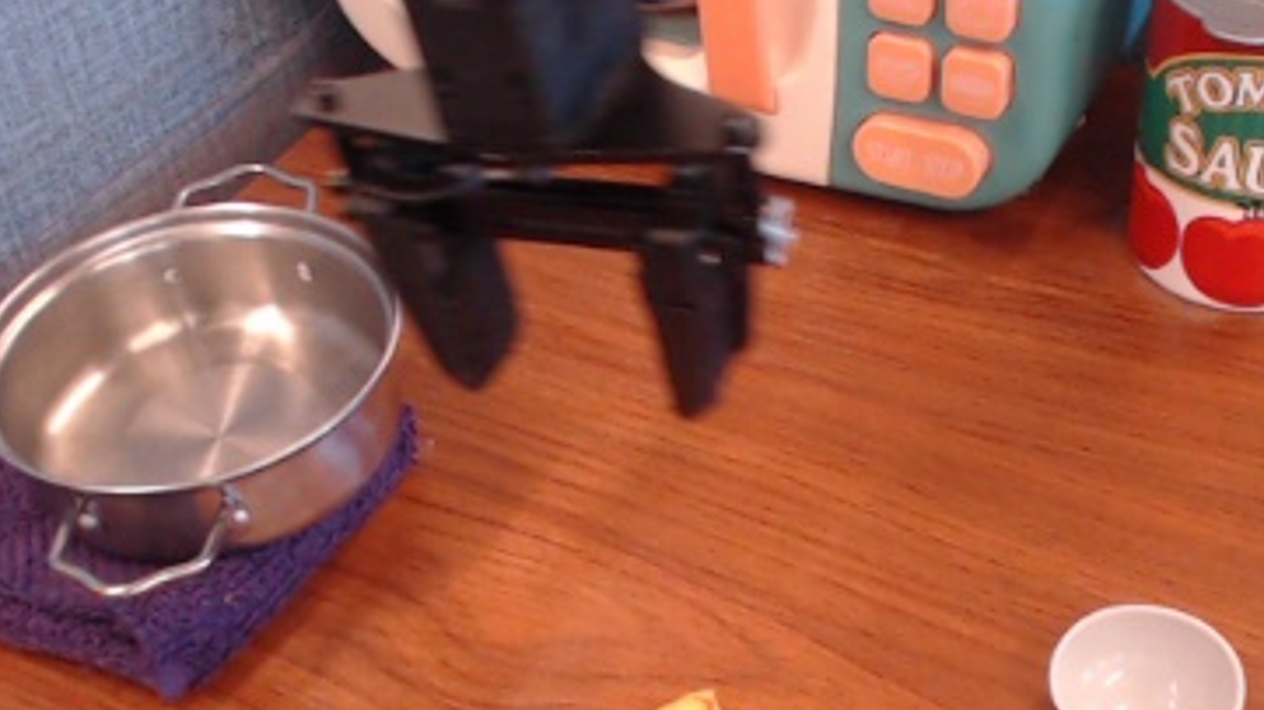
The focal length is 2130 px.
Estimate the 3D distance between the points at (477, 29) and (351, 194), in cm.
5.8
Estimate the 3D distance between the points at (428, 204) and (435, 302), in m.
0.021
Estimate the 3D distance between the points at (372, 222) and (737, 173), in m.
0.081
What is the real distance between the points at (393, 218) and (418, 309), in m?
0.025
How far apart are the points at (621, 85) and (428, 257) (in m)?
0.057
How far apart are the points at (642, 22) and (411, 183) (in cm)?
5.9
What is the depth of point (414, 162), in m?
0.445
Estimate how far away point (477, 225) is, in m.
0.446
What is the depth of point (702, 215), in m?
0.416
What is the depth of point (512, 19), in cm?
39.3
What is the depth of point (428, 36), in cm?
40.3
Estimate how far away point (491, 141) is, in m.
0.418
